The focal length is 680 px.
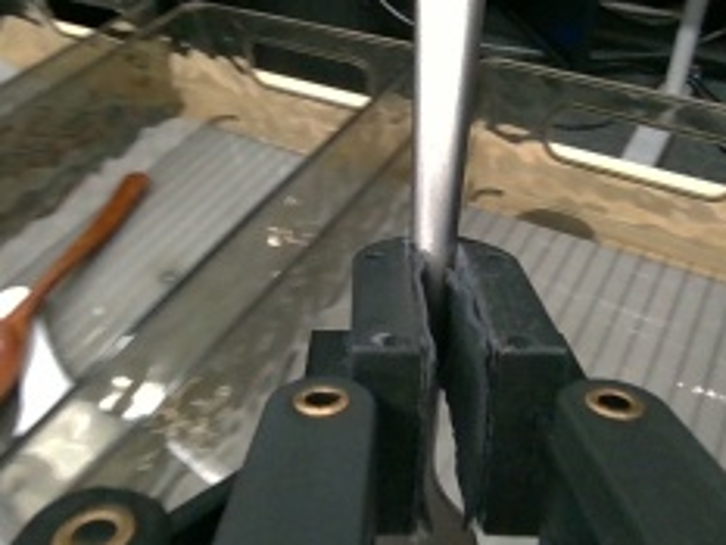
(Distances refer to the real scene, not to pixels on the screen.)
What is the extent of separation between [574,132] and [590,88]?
26 mm

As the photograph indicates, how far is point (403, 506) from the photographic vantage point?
0.250 ft

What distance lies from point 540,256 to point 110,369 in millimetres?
200

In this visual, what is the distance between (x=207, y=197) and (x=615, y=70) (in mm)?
1536

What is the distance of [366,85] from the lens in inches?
14.06

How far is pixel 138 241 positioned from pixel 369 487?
1.037 ft

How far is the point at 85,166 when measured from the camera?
0.371 meters

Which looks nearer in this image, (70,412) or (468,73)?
(468,73)

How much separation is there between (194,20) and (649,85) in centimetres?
146.8

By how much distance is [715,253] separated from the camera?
30.0 cm

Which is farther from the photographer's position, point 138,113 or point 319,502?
point 138,113

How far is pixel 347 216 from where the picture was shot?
0.244m

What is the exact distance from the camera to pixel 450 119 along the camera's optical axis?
0.274 feet

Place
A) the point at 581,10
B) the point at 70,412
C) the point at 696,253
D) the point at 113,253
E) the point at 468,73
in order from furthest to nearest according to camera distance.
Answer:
the point at 581,10, the point at 113,253, the point at 696,253, the point at 70,412, the point at 468,73

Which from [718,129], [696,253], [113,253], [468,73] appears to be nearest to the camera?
[468,73]

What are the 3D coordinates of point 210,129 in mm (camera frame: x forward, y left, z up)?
(421, 96, 90)

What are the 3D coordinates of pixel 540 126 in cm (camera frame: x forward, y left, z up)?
(31.5, -8.3, 6.9)

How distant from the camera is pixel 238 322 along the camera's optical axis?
0.682 ft

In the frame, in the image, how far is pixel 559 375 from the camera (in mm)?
74

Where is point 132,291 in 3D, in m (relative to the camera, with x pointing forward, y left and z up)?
(0.325, 0.111, -0.009)

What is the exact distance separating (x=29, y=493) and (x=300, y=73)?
0.261 meters

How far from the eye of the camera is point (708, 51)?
66.25 inches

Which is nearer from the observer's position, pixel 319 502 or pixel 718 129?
pixel 319 502
